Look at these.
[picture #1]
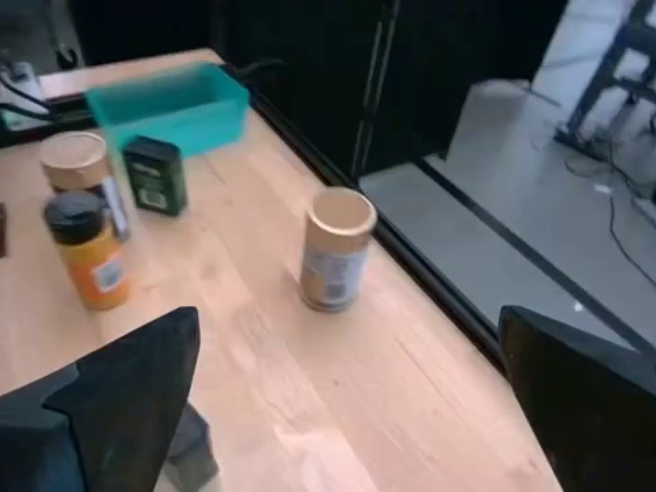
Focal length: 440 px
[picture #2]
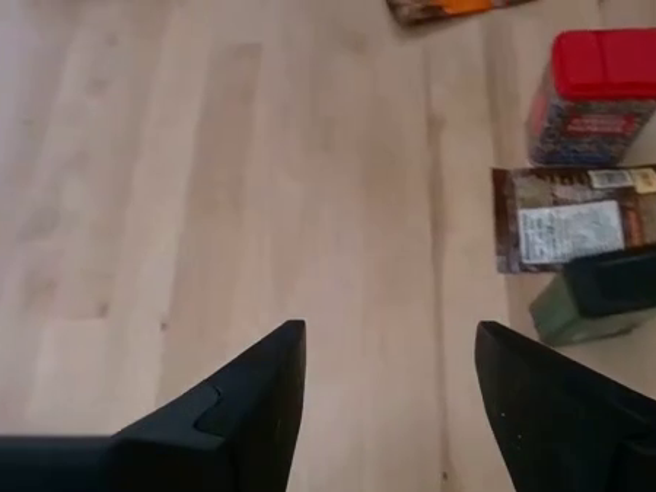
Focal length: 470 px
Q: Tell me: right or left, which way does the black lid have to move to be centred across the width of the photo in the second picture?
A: Left
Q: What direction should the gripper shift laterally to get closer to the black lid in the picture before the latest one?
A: Left
